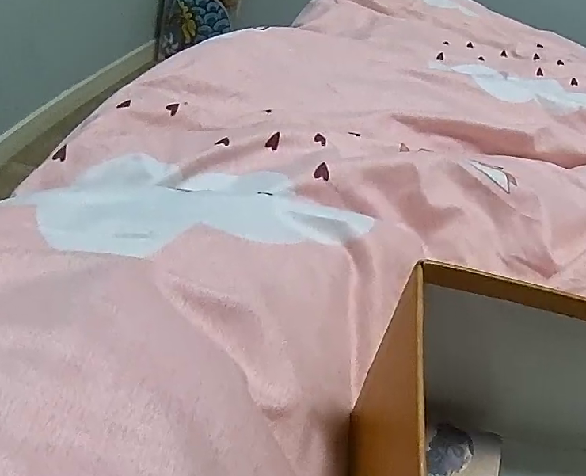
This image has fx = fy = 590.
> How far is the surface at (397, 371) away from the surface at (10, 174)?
The distance of the surface at (397, 371) from the surface at (10, 174) is about 1481 mm.
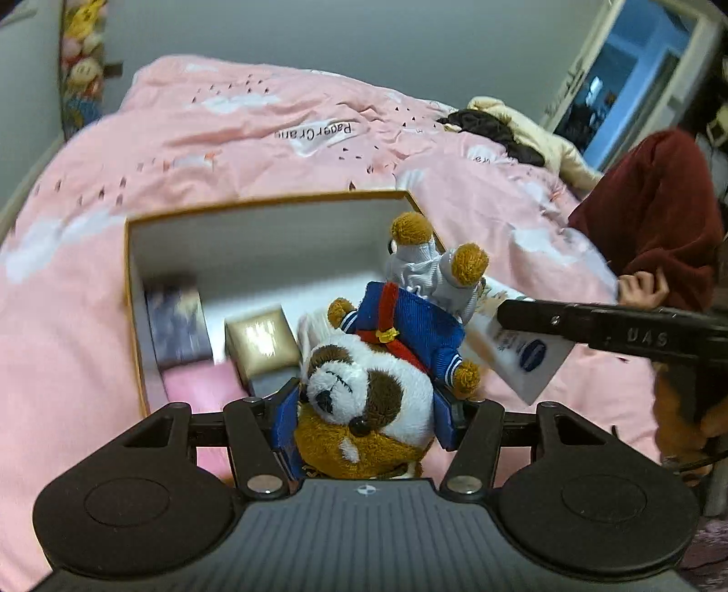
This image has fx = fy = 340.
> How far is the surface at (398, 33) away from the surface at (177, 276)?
The distance of the surface at (398, 33) from the surface at (177, 276) is about 1907 mm.
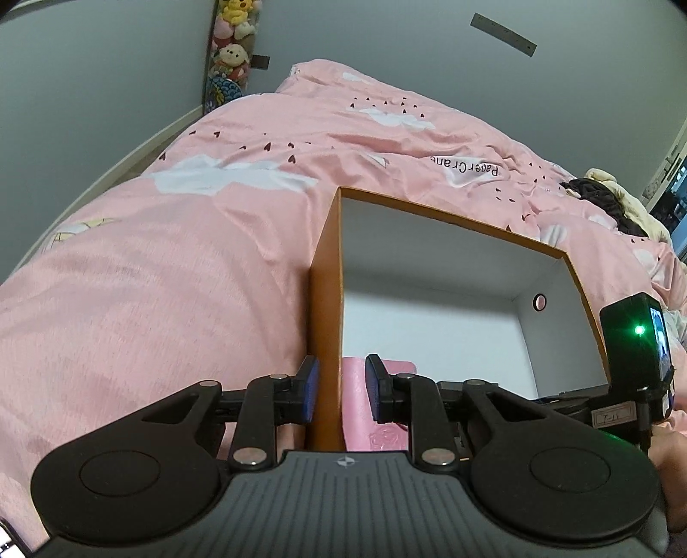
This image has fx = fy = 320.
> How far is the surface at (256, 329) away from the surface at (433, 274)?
The distance of the surface at (256, 329) from the surface at (433, 274) is about 235 mm.
